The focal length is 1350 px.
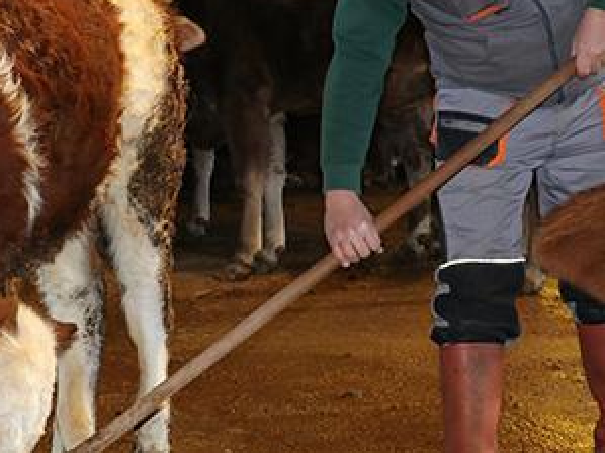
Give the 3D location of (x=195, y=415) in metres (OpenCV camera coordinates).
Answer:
(-0.39, 0.70, 5.21)

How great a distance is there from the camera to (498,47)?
12.4 ft

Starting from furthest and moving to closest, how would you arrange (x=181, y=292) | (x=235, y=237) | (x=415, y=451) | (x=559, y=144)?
1. (x=235, y=237)
2. (x=181, y=292)
3. (x=415, y=451)
4. (x=559, y=144)

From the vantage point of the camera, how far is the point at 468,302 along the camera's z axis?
12.7ft

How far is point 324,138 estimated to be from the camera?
380 cm

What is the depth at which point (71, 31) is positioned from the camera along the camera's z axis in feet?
14.4

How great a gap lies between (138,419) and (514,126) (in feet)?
4.16

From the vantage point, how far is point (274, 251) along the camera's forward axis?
27.8 ft

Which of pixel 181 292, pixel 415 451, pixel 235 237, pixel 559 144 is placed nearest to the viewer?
pixel 559 144

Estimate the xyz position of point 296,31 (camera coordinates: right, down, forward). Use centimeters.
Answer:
(-4, -124, 868)

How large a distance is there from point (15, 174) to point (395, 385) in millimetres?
2124

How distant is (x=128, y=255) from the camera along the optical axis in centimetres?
480

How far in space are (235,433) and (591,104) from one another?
1.87m

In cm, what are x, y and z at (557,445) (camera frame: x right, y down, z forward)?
(86, 74, 453)

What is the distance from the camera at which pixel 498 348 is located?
12.7 ft

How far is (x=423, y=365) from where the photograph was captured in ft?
18.9

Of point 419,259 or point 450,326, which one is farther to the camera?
point 419,259

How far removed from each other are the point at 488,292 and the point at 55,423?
1.55 metres

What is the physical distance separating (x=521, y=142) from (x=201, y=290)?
4155mm

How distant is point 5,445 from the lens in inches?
130

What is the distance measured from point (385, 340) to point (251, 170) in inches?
101

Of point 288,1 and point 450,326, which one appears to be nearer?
point 450,326

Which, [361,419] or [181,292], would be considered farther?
[181,292]
